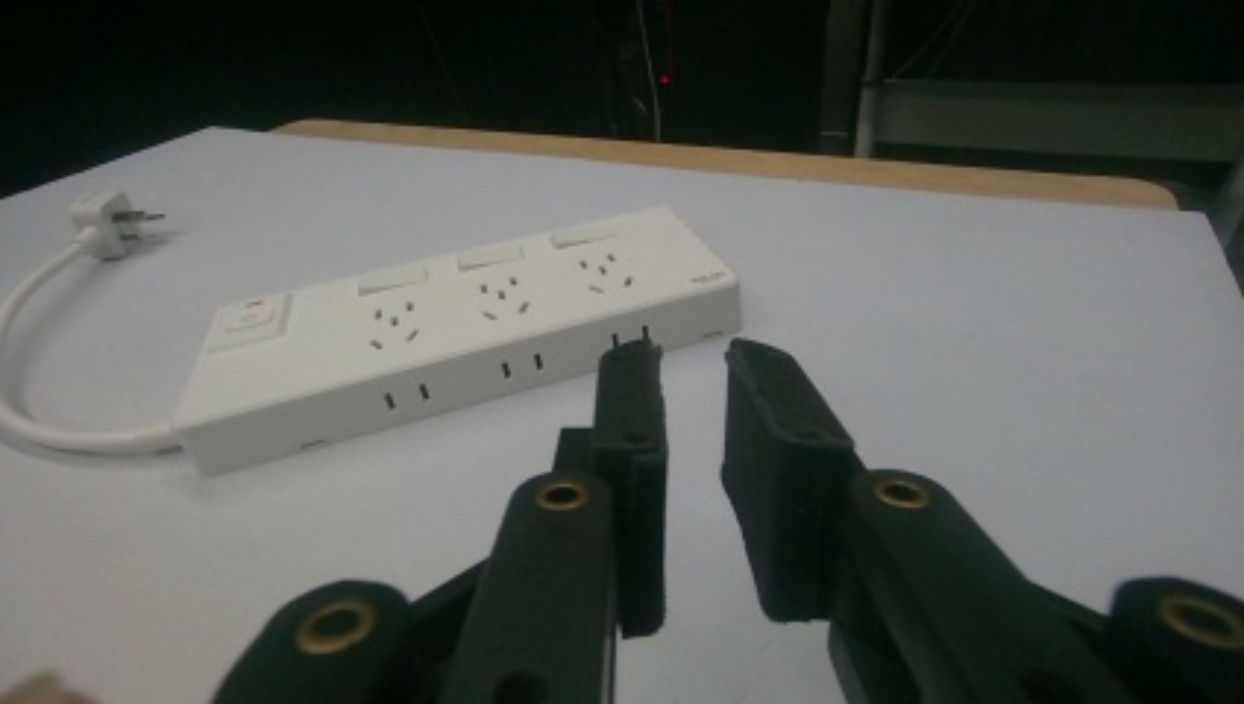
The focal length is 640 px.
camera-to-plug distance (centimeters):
38.8
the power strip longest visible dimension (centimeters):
21.2
